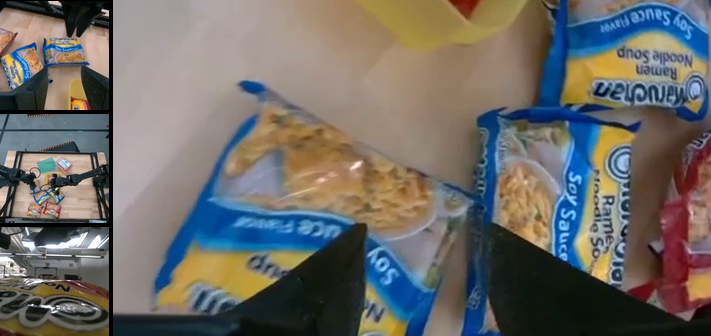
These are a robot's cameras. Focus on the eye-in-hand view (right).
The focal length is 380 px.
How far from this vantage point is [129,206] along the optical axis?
171mm

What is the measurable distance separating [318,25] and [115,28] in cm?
9.5

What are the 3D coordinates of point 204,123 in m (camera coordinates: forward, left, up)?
(0.183, 0.104, 0.022)

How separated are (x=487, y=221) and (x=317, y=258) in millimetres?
155

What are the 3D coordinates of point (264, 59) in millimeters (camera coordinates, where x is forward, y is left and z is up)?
(194, 77, 57)

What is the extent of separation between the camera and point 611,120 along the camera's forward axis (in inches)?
10.60

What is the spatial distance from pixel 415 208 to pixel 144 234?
0.133 metres

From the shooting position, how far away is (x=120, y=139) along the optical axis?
0.169 meters

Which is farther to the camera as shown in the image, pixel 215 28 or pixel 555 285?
pixel 215 28

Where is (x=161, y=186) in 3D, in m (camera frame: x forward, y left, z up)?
(0.176, 0.122, -0.009)

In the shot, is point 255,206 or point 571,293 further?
point 255,206

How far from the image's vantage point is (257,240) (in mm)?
166

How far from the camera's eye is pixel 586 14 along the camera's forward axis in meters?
0.241

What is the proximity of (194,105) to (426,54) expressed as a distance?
0.131 meters

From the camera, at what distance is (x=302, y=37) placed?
0.201 m

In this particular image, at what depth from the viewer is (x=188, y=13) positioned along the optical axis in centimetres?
17.9

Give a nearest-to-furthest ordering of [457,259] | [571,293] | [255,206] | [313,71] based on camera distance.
[571,293] → [255,206] → [313,71] → [457,259]

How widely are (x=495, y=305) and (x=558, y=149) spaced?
0.516 feet

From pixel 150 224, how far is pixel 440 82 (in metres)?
0.174

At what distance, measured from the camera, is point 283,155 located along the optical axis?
167mm

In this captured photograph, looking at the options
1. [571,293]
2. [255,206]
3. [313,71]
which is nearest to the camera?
[571,293]

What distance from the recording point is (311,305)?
6.0cm

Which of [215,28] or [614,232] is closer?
[215,28]
